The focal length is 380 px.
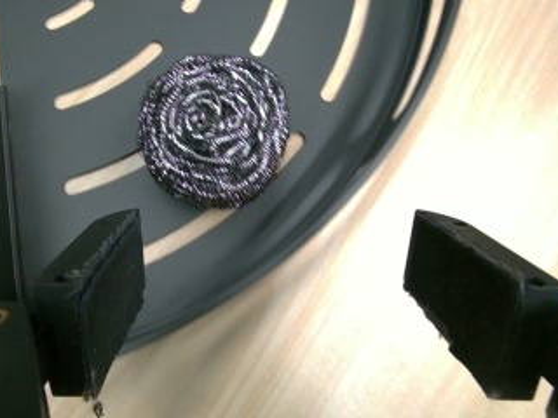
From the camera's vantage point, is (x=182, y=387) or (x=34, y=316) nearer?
(x=34, y=316)

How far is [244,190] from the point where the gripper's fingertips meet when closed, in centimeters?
2.8

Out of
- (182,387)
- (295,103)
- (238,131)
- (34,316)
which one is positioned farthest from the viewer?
(295,103)

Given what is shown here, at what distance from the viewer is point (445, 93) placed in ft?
0.633

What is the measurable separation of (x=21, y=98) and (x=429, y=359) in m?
0.217

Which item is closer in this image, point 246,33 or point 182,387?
point 182,387

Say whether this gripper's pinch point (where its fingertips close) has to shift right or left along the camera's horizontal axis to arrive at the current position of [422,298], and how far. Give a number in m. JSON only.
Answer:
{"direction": "right", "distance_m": 0.037}

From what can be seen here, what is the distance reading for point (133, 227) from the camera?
0.295 feet

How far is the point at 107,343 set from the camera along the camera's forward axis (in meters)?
0.074

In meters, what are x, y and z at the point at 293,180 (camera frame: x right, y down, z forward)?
(0.006, -0.013, 0.173)

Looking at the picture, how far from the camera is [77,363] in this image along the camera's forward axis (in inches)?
2.55

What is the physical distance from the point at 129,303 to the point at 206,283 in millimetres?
74

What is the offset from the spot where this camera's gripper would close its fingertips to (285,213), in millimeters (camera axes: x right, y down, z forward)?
(4, -6, 56)

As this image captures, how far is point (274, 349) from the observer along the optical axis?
0.524 ft

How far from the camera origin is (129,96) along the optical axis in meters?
0.171

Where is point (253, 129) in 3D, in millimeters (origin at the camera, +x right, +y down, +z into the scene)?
(-9, -28, 132)

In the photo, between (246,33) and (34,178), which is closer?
(34,178)

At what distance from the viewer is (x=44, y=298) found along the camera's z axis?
0.203ft

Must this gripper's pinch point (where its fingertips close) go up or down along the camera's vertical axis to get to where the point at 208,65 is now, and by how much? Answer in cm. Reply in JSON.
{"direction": "up", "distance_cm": 6.1}

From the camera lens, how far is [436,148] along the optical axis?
187 mm

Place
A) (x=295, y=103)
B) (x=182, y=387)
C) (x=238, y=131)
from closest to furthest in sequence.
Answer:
(x=238, y=131), (x=182, y=387), (x=295, y=103)

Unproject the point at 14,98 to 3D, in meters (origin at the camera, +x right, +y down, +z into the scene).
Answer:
(-0.122, -0.051, 0.163)

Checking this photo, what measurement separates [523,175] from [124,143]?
18.8 centimetres

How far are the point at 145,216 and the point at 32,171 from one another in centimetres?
5.5

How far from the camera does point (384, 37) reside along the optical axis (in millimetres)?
194

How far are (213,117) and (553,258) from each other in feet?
0.548
